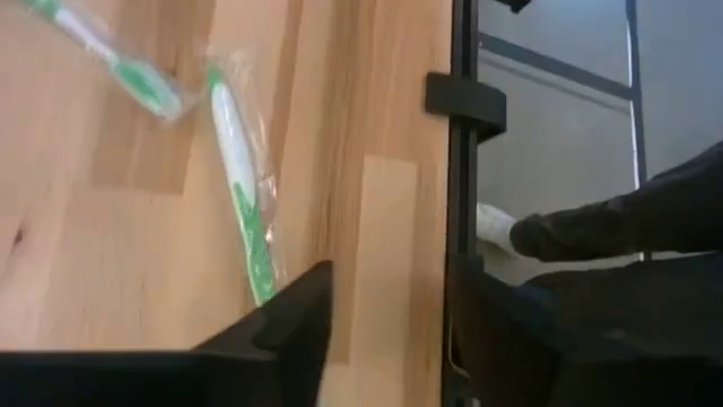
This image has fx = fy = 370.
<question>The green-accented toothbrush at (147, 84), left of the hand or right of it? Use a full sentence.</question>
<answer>Measured against the claw, the green-accented toothbrush at (147, 84) lies left.</answer>
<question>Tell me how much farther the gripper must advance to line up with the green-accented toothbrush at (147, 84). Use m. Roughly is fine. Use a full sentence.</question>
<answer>The green-accented toothbrush at (147, 84) lies ahead of the gripper tips, along the gripper axis, by 0.08 m.</answer>
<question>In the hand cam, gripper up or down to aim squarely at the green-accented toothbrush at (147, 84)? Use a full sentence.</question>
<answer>For the jaws to point directly at the green-accented toothbrush at (147, 84), the camera frame direction is up.</answer>
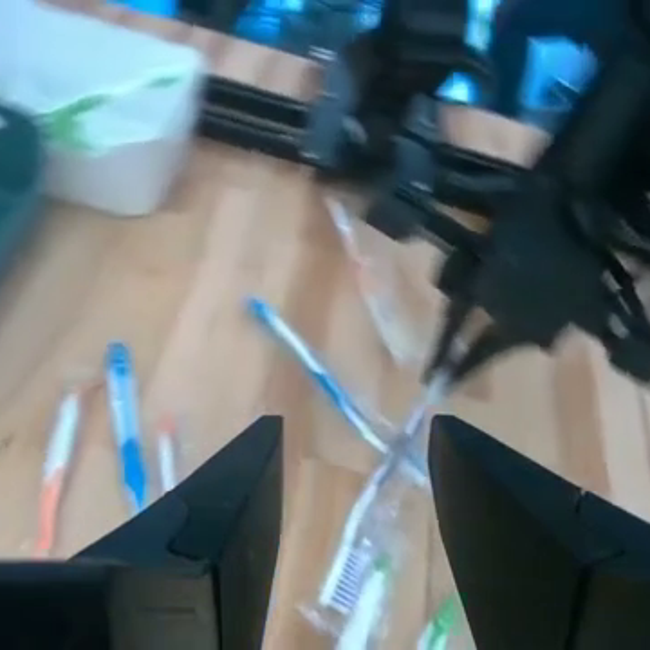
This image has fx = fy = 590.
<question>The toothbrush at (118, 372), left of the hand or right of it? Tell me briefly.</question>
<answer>Measured against the claw, the toothbrush at (118, 372) lies left.</answer>
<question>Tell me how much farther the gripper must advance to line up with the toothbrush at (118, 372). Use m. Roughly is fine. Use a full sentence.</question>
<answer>The toothbrush at (118, 372) lies ahead of the gripper tips, along the gripper axis, by 0.26 m.</answer>
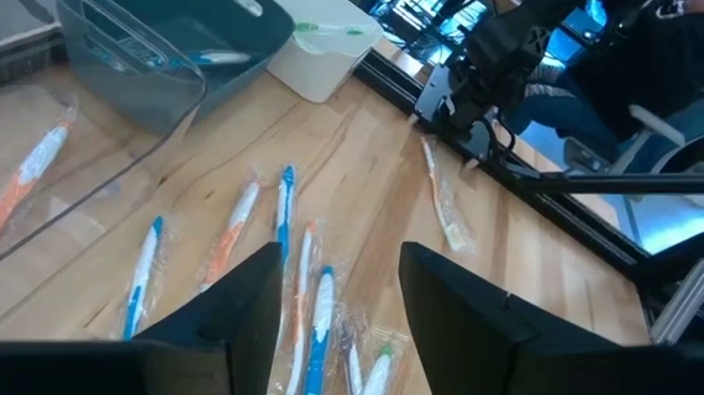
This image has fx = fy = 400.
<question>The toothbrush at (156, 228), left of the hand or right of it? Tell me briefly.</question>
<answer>Measured against the claw, the toothbrush at (156, 228) lies left.</answer>
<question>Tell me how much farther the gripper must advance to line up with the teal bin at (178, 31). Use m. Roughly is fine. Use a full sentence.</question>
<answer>The teal bin at (178, 31) lies ahead of the gripper tips, along the gripper axis, by 0.39 m.</answer>
